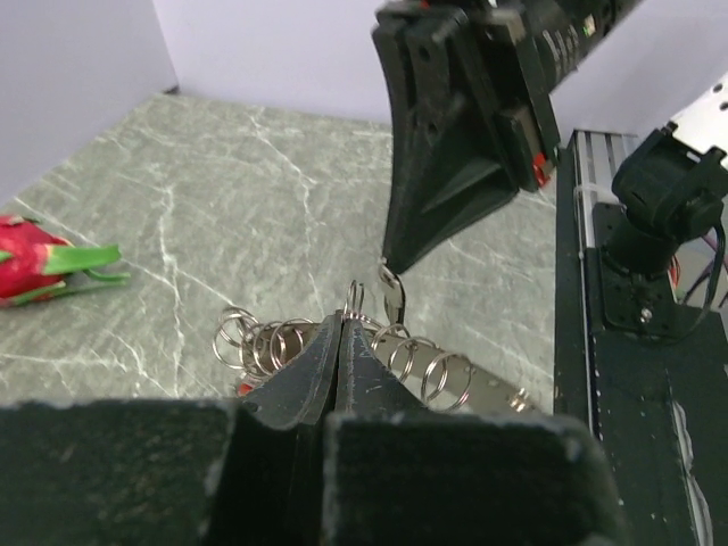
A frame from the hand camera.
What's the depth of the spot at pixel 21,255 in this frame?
42.6cm.
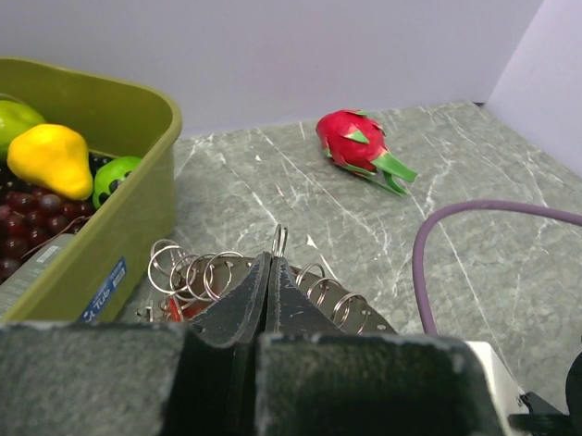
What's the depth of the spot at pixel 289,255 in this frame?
48.0cm.
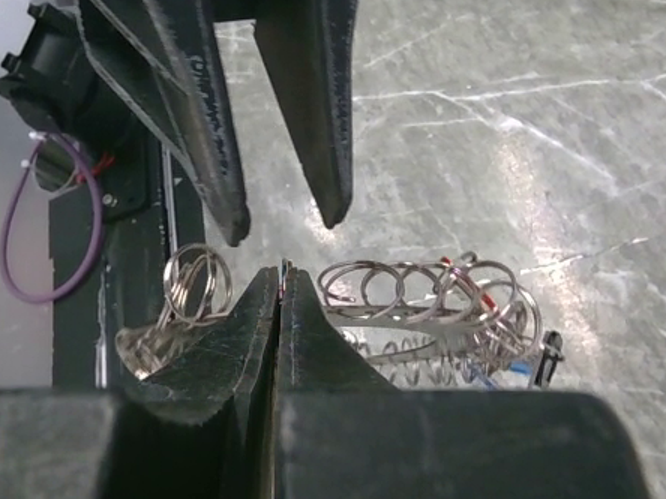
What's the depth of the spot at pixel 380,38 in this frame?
50.7cm.
